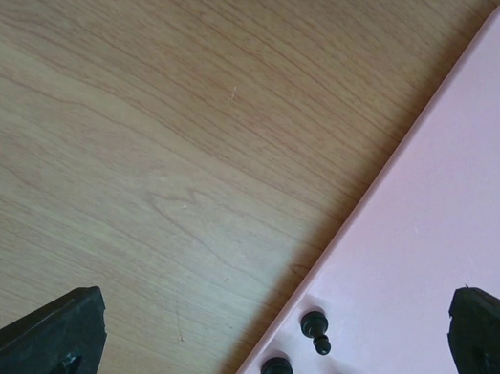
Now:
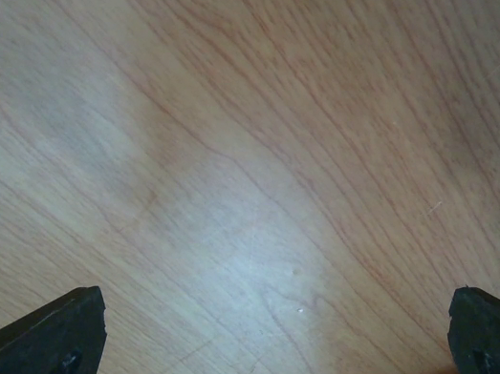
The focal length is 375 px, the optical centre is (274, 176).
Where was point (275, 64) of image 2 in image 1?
[77, 32]
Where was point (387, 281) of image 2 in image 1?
[236, 161]
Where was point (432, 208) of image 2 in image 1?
[233, 93]
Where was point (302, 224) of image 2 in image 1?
[149, 135]
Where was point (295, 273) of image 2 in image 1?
[165, 176]
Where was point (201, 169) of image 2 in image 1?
[63, 118]
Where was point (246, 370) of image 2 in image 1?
[173, 276]
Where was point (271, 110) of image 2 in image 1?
[89, 61]
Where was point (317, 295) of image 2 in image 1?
[191, 189]
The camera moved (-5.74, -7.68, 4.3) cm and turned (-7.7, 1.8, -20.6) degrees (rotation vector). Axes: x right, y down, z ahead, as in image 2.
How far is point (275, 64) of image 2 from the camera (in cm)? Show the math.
Match in image 1: (77, 32)
Lens distortion: small
With the camera's turn undone = (77, 32) rotated by (7.7, -1.8, 20.6) degrees = (125, -101)
Disparity in y = -101 - 64 = -165 px
Pixels from centre = -101 - 176 = -277 px
Depth = (focal length × move down - pixels from centre × move ahead) / disparity = (375 × (-7.68) - (-277) × 4.3) / (-165) = (-2880 - (-1191.1)) / (-165) = -1688.9 / (-165) = 10.2 cm
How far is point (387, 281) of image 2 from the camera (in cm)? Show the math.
Match in image 1: (236, 161)
Lens distortion: small
With the camera's turn undone = (236, 161) rotated by (7.7, -1.8, 20.6) degrees = (241, 96)
Disparity in y = 96 - 281 = -185 px
Pixels from centre = 96 - 176 = -80 px
Depth = (focal length × move down - pixels from centre × move ahead) / disparity = (375 × (-7.68) - (-80) × 4.3) / (-185) = (-2880 - (-344)) / (-185) = -2536 / (-185) = 13.7 cm
